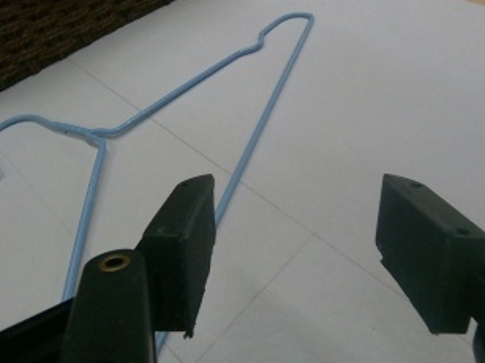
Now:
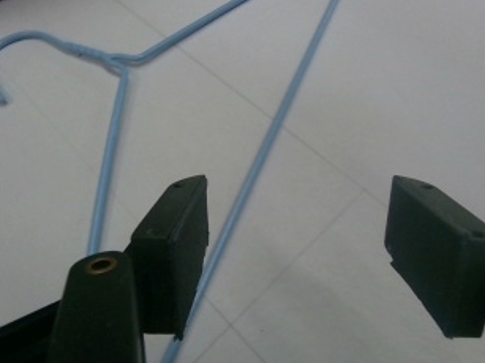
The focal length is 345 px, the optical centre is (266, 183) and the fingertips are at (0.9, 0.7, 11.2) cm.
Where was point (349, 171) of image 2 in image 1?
[301, 217]
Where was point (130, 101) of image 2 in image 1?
[107, 169]
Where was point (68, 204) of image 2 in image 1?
[47, 264]
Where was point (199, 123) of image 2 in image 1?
[167, 184]
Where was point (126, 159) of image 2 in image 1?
[101, 220]
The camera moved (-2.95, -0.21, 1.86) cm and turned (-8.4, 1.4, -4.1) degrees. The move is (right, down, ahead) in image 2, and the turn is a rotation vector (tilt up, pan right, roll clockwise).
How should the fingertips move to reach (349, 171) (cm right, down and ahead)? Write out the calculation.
Same point in image 1: (301, 217)
Lens distortion: small
With the camera's turn undone = (301, 217) rotated by (8.4, -1.4, 4.1) degrees = (292, 168)
Disparity in x = 292 - 349 = -57 px
Pixels from centre = 292 - 266 = 26 px
Depth = (focal length * move right - pixels from centre * move ahead) / disparity = (345 * (-2.95) - 26 * 1.86) / (-57) = (-1017.75 - 48.36) / (-57) = -1066.11 / (-57) = 18.7 cm
Right of the camera = (x - centre x) * depth / focal length = (349 - 266) * 18.7 / 345 = 4.5 cm
Down from the camera = (y - centre y) * depth / focal length = (171 - 183) * 18.7 / 345 = -0.7 cm
From the fingertips = (right, down, depth) - fingertips = (4.5, -0.7, 18.7) - (0.9, 0.7, 11.2) = (3.6, -1.4, 7.5) cm
Between the fingers? no
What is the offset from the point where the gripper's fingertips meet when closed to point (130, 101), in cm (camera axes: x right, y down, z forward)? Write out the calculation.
Same point in image 1: (107, 169)
Lens distortion: small
With the camera's turn undone = (107, 169) rotated by (8.4, -1.4, 4.1) degrees = (97, 105)
Disparity in x = 97 - 130 = -33 px
Pixels from centre = 97 - 266 = -169 px
Depth = (focal length * move right - pixels from centre * move ahead) / disparity = (345 * (-2.95) - (-169) * 1.86) / (-33) = (-1017.75 - (-314.34)) / (-33) = -703.41 / (-33) = 21.3 cm
Right of the camera = (x - centre x) * depth / focal length = (130 - 266) * 21.3 / 345 = -8.4 cm
Down from the camera = (y - centre y) * depth / focal length = (101 - 183) * 21.3 / 345 = -5.1 cm
From the fingertips = (right, down, depth) - fingertips = (-8.4, -5.1, 21.3) - (0.9, 0.7, 11.2) = (-9.3, -5.8, 10.1) cm
Between the fingers? no
